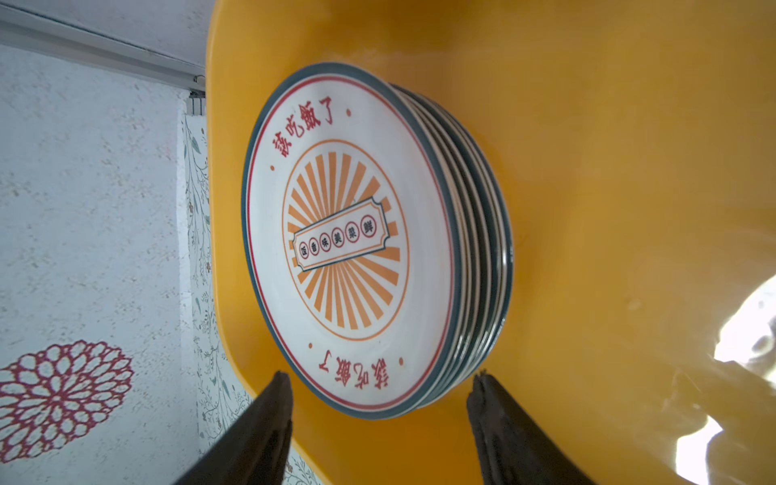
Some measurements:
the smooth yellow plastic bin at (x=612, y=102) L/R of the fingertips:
right
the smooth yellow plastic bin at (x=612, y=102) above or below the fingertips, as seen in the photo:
above
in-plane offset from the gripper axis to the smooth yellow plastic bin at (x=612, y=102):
93 millimeters right, 84 millimeters up
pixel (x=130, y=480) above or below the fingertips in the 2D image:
below
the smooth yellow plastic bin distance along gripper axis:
57 millimeters
